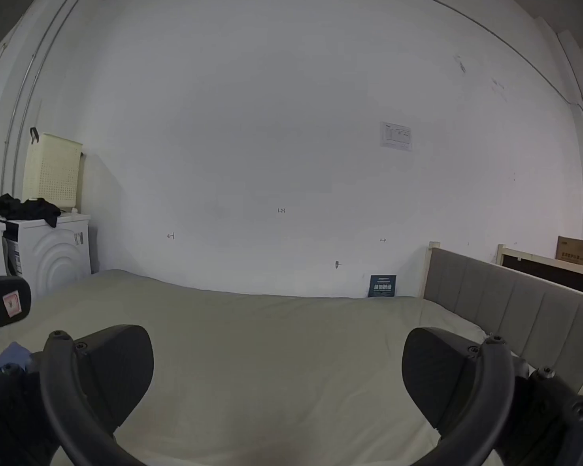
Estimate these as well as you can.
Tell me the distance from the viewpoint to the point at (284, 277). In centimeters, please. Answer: Roughly 124.3 cm from the viewpoint.
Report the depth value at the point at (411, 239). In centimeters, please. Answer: Estimated at 126.3 cm.
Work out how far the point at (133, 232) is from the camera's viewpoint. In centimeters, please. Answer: That's 117.7 cm.
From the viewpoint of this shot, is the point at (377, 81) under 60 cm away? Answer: No.
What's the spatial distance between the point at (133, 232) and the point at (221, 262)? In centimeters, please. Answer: Just about 61.2 cm.
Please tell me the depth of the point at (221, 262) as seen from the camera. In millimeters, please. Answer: Estimated at 1218 mm.
